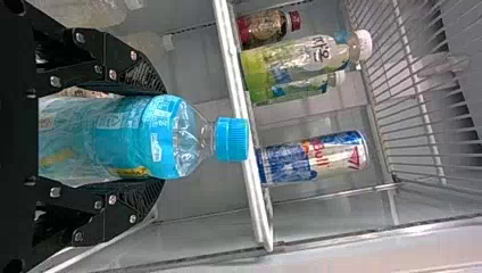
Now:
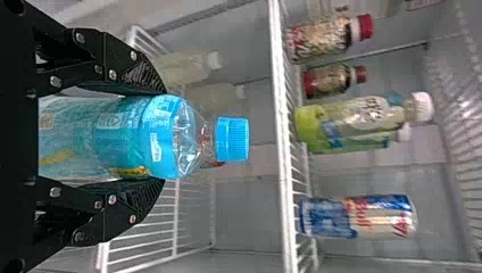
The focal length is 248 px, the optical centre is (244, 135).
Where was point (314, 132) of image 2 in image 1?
[263, 77]
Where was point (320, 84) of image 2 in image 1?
[256, 31]
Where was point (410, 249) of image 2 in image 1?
[343, 183]
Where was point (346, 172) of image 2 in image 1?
[284, 123]
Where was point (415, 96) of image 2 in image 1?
[357, 33]
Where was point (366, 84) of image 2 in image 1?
[297, 34]
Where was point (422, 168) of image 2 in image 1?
[348, 112]
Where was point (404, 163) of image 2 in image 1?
[333, 109]
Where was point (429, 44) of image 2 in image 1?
out of view
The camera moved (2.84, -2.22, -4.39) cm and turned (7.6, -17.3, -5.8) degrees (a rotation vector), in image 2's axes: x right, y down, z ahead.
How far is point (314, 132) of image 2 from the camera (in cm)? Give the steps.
Match in image 1: (263, 77)
Lens distortion: small
Without the rotation = (263, 77) rotated by (-7.6, 17.3, 5.8) degrees = (346, 114)
Disparity in x = 346 - 314 = 32 px
Pixels from centre = 346 - 244 = 102 px
Depth = (focal length * move right - pixels from centre * move ahead) / disparity = (248 * 2.84 - 102 * (-4.39)) / 32 = (704.32 - (-447.78)) / 32 = 1152.1 / 32 = 36.0 cm
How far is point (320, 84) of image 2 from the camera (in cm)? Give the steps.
Match in image 1: (256, 31)
Lens distortion: small
Without the rotation = (256, 31) rotated by (-7.6, 17.3, 5.8) degrees = (342, 68)
Disparity in x = 342 - 320 = 22 px
Pixels from centre = 342 - 244 = 98 px
Depth = (focal length * move right - pixels from centre * move ahead) / disparity = (248 * 2.84 - 98 * (-4.39)) / 22 = (704.32 - (-430.22)) / 22 = 1134.54 / 22 = 51.6 cm
